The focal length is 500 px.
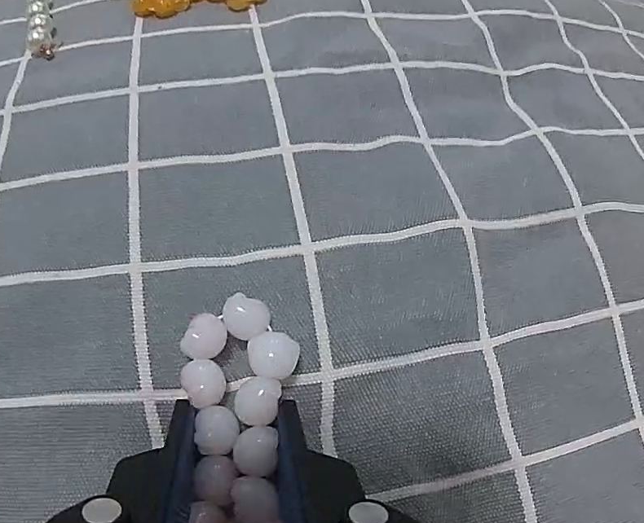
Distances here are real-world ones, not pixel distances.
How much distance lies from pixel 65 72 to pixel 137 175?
6.7 centimetres

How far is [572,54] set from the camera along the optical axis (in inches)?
7.86

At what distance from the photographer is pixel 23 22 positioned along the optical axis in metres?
0.19

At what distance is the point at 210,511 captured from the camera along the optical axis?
99 millimetres

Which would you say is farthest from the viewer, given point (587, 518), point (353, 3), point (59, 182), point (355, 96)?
point (353, 3)

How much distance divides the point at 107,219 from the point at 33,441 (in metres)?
0.07

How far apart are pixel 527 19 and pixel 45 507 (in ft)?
0.88

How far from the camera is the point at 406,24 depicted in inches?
7.73

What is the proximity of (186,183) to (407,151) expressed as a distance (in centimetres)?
7.2

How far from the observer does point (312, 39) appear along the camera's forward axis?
0.19 metres

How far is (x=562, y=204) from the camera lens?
0.521 feet

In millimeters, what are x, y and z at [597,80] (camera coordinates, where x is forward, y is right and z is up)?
(194, 128, 82)

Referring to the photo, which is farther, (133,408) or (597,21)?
(597,21)

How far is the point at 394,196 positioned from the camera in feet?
0.50

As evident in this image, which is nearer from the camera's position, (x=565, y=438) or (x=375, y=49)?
(x=565, y=438)

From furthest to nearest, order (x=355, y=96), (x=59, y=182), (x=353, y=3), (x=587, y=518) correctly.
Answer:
(x=353, y=3)
(x=355, y=96)
(x=59, y=182)
(x=587, y=518)

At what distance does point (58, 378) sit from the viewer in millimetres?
115

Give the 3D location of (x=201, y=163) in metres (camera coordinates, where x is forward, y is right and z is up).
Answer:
(0.152, -0.037, 0.031)

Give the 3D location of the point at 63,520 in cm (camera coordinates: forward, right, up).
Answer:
(6.0, -3.8, -3.9)

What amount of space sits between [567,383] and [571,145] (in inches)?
3.63

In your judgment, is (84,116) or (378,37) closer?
(84,116)

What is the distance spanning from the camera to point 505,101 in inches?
7.13

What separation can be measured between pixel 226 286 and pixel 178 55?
3.97 inches
